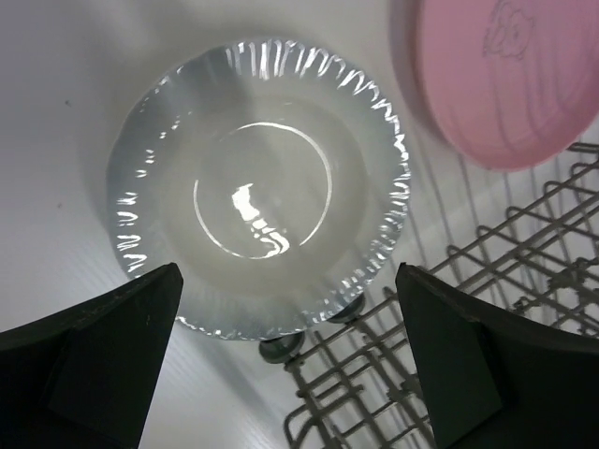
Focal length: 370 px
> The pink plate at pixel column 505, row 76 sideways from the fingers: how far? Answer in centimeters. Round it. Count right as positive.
16
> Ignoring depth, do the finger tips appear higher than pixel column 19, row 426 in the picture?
yes
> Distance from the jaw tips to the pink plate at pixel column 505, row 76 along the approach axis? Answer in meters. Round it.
0.18
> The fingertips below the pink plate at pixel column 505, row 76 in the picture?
yes
